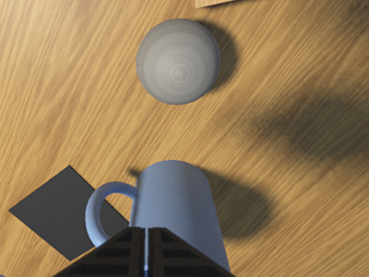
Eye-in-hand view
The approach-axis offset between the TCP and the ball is 4 inches.
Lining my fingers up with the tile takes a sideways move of 3 inches left.
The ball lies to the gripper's right.
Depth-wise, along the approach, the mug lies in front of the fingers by 4 inches.
